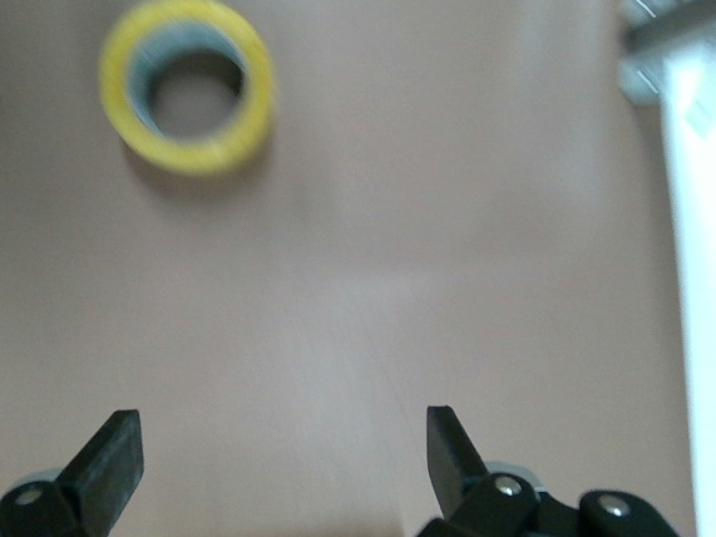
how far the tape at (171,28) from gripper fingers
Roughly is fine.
The Euclidean distance from the gripper fingertips to the tape at (171,28) is 11 in.
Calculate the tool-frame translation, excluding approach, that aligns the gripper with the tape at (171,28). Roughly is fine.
The sideways and vertical offset from the gripper's axis to the tape at (171,28) is 4 in left and 7 in up.
